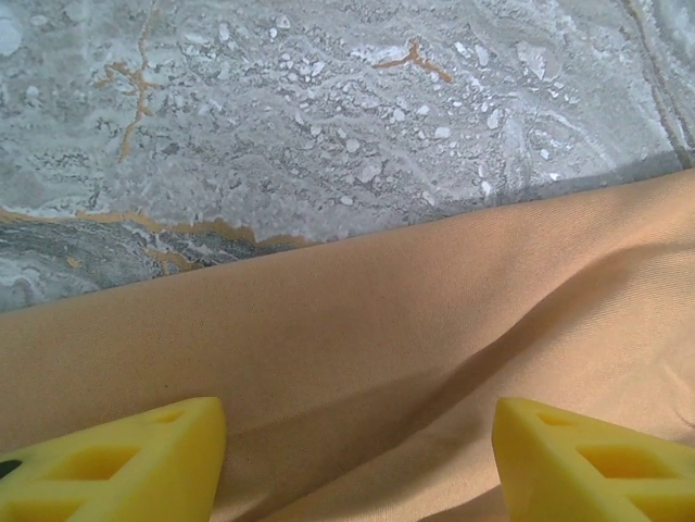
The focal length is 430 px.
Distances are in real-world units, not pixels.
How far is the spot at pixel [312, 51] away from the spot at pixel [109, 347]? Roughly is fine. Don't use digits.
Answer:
three inches
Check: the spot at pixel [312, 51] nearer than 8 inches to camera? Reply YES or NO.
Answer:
YES
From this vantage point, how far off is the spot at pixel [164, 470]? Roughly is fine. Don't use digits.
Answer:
three inches
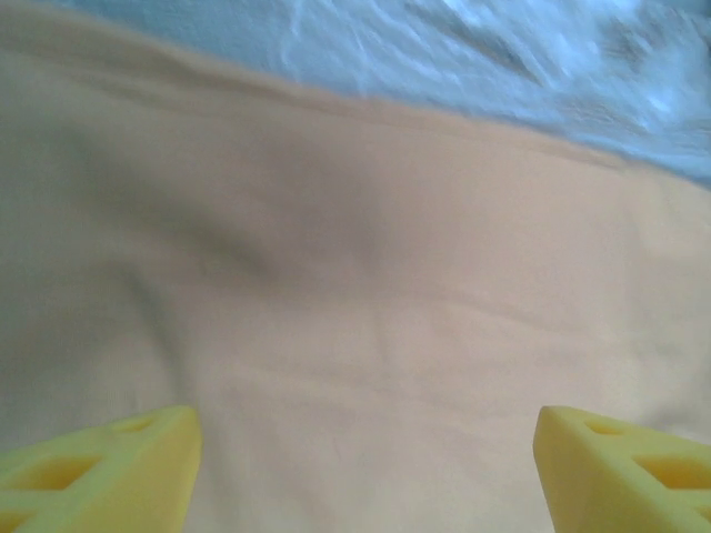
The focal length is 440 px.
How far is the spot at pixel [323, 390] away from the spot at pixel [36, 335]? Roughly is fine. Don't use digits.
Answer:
three inches
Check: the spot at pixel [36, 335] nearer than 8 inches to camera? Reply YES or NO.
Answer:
YES
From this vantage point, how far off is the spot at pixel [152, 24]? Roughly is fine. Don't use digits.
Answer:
five inches
